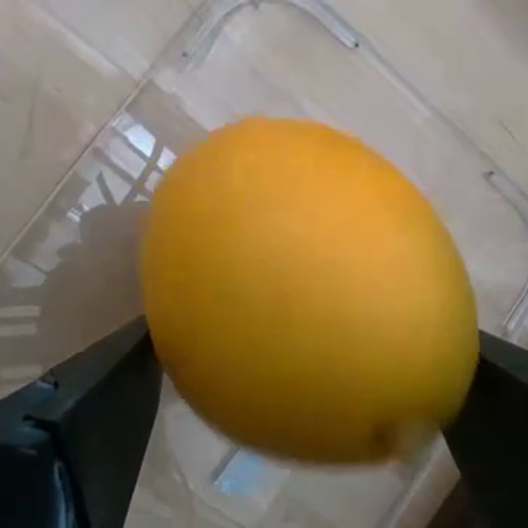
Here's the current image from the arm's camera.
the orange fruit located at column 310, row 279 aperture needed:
6 centimeters.
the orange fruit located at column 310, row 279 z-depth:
7 centimeters.
